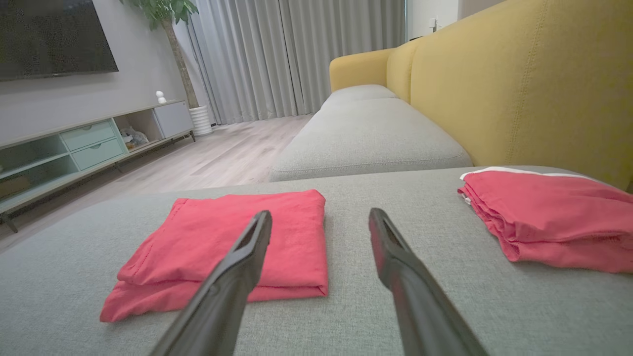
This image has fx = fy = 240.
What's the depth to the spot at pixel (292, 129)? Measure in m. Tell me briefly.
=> The estimated depth of the spot at pixel (292, 129) from the camera is 2.741 m.
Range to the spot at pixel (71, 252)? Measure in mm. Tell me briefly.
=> In this image, the depth of the spot at pixel (71, 252) is roughly 351 mm.
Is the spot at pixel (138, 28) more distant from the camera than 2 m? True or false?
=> True.
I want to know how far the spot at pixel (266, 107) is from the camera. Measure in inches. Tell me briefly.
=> The camera sees the spot at pixel (266, 107) at a depth of 143.0 in.
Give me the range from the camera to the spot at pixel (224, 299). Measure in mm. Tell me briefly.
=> Measured from the camera, the spot at pixel (224, 299) is 67 mm away.
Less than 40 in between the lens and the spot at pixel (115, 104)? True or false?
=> False.
